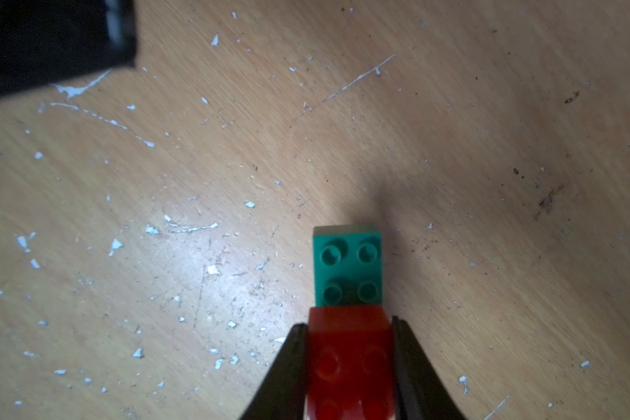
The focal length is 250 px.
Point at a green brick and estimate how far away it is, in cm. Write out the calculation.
Pixel: (346, 266)
Endpoints: (314, 270), (382, 267)
Size in the image = √((382 − 314)² + (270 − 267)²) = 68 px
Actual size ≈ 2.9 cm
Depth = focal length × actual size ÷ size in the image = 250 × 2.9 ÷ 68 = 10.7 cm
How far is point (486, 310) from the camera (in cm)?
20.4
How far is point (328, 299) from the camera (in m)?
0.11
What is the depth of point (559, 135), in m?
0.20
